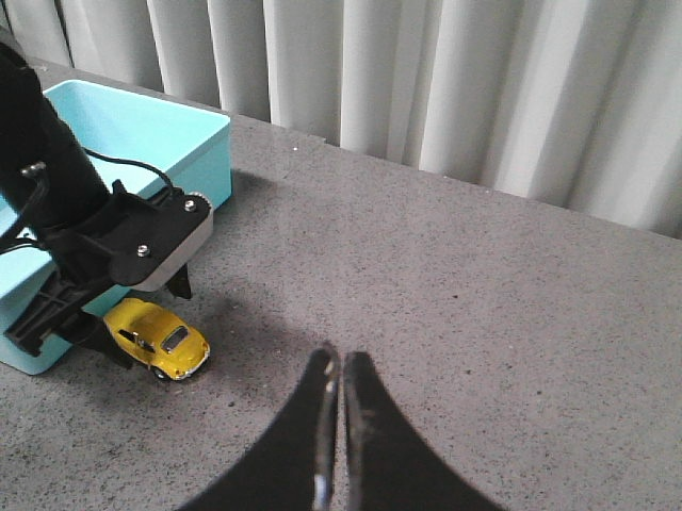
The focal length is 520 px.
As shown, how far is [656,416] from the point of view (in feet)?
1.412

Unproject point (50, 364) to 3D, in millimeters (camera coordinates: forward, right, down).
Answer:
(450, -252, 103)

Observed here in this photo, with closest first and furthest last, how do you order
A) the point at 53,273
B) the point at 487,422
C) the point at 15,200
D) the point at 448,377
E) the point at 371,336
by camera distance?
the point at 15,200 → the point at 53,273 → the point at 487,422 → the point at 448,377 → the point at 371,336

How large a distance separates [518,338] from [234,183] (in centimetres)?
39.4

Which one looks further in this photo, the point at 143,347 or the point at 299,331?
the point at 299,331

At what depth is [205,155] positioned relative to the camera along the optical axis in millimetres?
568

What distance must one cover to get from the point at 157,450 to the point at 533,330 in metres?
0.344

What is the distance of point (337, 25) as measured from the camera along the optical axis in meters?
0.673

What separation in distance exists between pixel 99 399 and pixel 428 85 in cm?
49.3

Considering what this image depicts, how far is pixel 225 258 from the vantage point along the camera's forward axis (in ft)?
1.862

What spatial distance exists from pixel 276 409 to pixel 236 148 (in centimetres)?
42.7

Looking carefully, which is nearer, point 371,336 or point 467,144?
point 371,336

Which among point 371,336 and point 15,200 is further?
point 371,336

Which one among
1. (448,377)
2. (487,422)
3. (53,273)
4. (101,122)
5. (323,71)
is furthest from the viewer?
(323,71)

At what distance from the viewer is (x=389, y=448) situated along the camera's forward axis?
74 millimetres

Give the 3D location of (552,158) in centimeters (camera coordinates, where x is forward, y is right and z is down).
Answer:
(62.9, 24.8, -10.3)

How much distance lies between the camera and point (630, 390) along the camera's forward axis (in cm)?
45.0

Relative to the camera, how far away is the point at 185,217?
33.6 cm

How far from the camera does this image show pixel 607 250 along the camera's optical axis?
1.926 ft

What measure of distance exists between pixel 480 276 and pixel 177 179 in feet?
1.082

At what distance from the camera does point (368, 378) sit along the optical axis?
0.097 m

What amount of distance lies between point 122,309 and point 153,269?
187 mm

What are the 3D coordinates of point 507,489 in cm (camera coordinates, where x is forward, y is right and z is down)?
(38.4, 11.8, 17.9)
